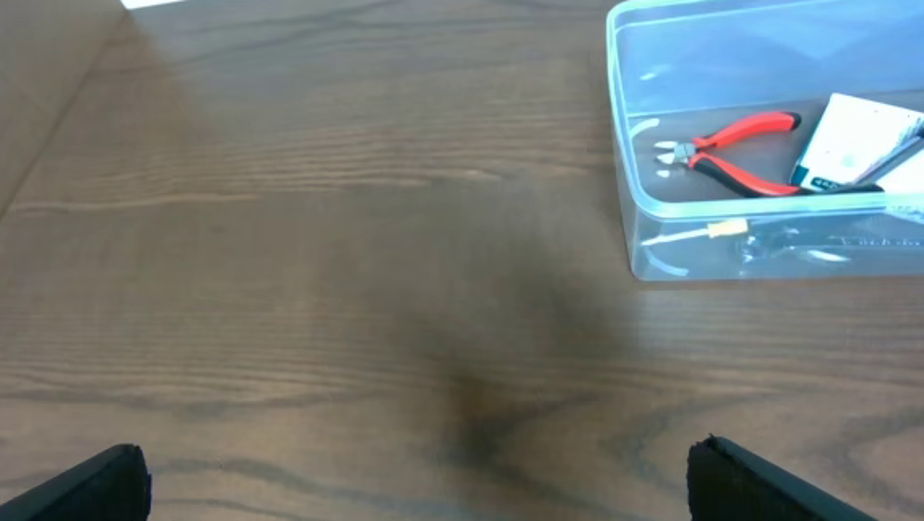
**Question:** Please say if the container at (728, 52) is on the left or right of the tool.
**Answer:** right

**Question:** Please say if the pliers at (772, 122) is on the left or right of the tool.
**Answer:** right

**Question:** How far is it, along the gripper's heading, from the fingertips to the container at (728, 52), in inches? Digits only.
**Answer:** 13.9

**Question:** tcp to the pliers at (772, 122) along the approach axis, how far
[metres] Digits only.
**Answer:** 0.336

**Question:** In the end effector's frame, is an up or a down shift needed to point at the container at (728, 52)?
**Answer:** up

